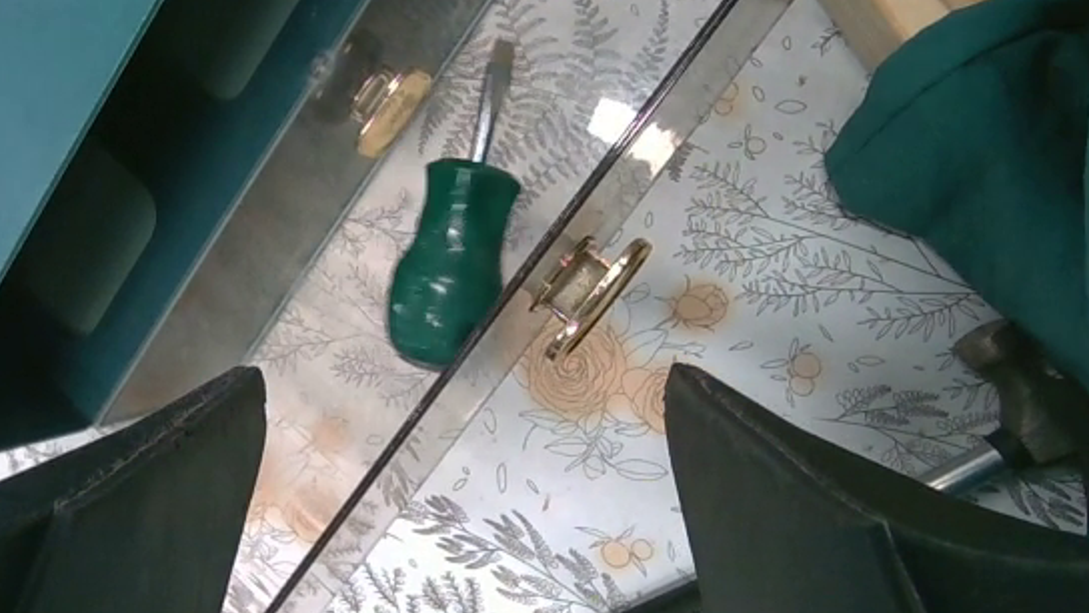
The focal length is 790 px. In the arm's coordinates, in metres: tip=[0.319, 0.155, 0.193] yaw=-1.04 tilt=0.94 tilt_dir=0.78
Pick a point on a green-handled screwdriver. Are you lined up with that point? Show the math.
Green-handled screwdriver: at (445, 285)
Spot straight below the gripper: (614, 342)
Offset right in the image ≈ -0.026 m
Offset up in the image ≈ 0.020 m
Image right, in the arm's axes = (cos(yaw), sin(yaw)) = (cos(-1.04), sin(-1.04)) = (0.506, -0.862)
Image up, in the arm's axes = (-sin(yaw), cos(yaw)) = (0.862, 0.506)
Move = offset right × image right + offset up × image up = -0.026 × (0.506, -0.862) + 0.020 × (0.862, 0.506) = (0.004, 0.033) m
New position = tip + move = (0.319, 0.155) + (0.004, 0.033) = (0.323, 0.188) m
Length of the move = √(0.004² + 0.033²) = 0.033 m
Lined up (within 0.02 m)? 0.033 ≥ 0.02, so no
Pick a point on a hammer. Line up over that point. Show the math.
Hammer: at (1045, 405)
Spot straight below the gripper: (614, 342)
Offset right in the image ≈ 0.144 m
Offset up in the image ≈ -0.019 m
Image right, in the arm's axes = (cos(yaw), sin(yaw)) = (cos(-1.04), sin(-1.04)) = (0.506, -0.862)
Image up, in the arm's axes = (-sin(yaw), cos(yaw)) = (0.862, 0.506)
Move = offset right × image right + offset up × image up = 0.144 × (0.506, -0.862) + (-0.019) × (0.862, 0.506) = (0.056, -0.134) m
New position = tip + move = (0.319, 0.155) + (0.056, -0.134) = (0.375, 0.021) m
Length of the move = √(0.056² + (-0.134)²) = 0.145 m
Already lined up (within 0.02 m)? 0.145 ≥ 0.02, so no
